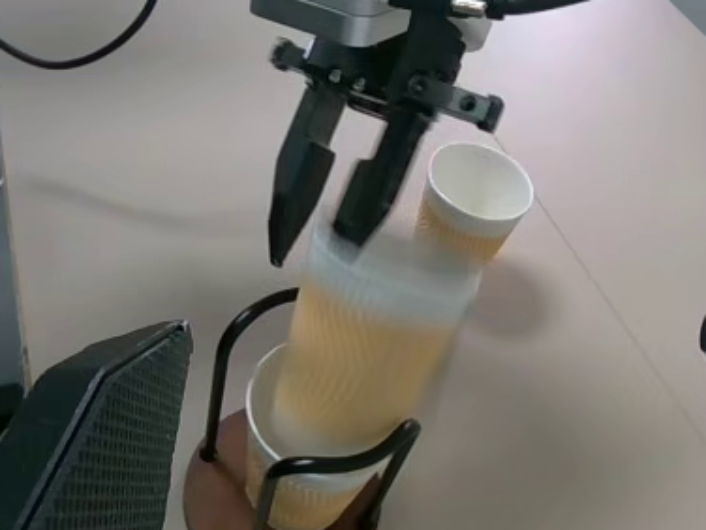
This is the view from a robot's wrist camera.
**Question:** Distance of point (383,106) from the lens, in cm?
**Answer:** ~28.0 centimeters

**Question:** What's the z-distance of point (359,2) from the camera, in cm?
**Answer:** ~22.1 centimeters

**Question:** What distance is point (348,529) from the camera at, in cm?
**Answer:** ~38.2 centimeters

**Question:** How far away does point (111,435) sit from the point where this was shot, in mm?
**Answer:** ~77 millimeters

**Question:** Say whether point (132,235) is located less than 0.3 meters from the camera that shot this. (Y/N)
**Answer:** N

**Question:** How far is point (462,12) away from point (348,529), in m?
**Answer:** ~0.267 meters

